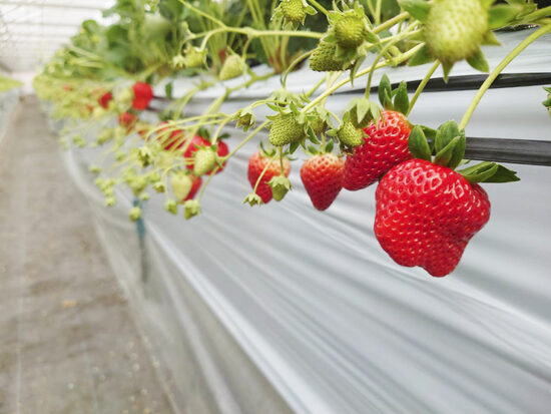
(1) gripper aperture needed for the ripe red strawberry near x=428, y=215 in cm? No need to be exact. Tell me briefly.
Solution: 4 cm, roughly.
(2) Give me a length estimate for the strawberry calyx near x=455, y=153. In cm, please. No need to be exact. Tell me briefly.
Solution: I make the strawberry calyx near x=455, y=153 about 5 cm.
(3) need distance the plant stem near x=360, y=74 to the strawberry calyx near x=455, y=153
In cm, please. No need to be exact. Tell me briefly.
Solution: ~6 cm
